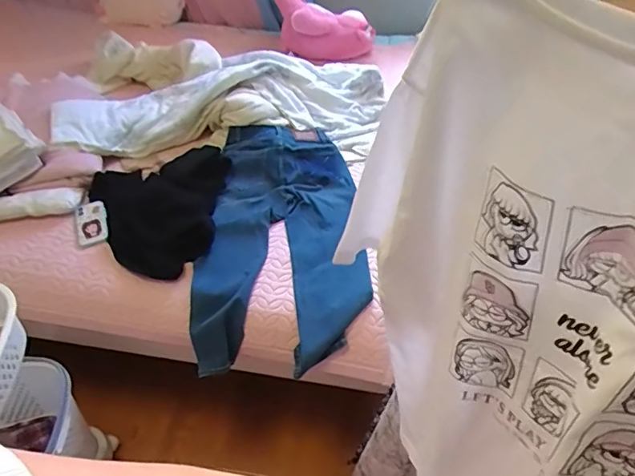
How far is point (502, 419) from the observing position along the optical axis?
418 mm

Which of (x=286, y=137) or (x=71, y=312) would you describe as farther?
(x=286, y=137)

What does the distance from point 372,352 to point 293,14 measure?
45.77 inches

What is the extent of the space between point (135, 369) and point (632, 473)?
1127 mm

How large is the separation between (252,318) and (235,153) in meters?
0.519

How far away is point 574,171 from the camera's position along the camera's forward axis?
0.272 metres

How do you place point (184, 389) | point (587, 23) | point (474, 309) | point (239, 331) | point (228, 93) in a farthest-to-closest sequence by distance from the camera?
point (228, 93)
point (184, 389)
point (239, 331)
point (474, 309)
point (587, 23)

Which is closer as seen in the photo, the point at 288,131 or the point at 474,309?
the point at 474,309

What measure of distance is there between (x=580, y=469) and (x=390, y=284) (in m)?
0.206

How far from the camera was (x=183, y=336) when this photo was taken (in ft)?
3.671

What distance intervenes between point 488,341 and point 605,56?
0.740ft

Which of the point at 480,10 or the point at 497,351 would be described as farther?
the point at 497,351

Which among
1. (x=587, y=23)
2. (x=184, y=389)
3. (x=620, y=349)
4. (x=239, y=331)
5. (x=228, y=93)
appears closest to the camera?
(x=587, y=23)

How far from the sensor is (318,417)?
1195 millimetres

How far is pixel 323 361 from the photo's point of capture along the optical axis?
107.6 centimetres

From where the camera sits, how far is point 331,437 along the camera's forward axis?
1.191 metres

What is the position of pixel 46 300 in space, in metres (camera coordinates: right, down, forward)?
(-0.645, 0.148, 1.141)

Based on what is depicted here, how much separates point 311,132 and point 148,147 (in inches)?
19.44

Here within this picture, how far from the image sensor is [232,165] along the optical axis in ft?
4.512

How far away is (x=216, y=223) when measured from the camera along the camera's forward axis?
124.9 centimetres

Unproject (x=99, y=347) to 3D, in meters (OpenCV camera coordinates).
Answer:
(-0.539, 0.270, 1.185)

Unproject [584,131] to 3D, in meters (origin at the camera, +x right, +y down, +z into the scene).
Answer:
(0.145, -0.058, 0.261)

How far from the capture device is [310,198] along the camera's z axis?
129.1 centimetres
